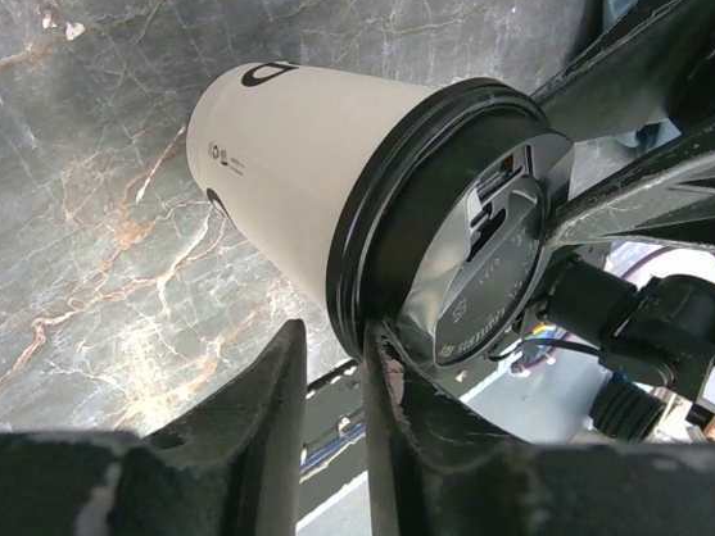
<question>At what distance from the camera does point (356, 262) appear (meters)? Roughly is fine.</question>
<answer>0.13 m</answer>
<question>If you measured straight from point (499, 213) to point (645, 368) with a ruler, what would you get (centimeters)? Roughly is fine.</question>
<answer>34 cm</answer>
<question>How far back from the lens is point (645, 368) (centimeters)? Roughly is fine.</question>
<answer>42 cm</answer>
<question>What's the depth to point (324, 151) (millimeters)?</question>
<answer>146 mm</answer>
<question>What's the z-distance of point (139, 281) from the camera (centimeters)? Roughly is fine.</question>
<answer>22 cm</answer>
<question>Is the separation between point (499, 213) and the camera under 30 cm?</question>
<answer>yes</answer>
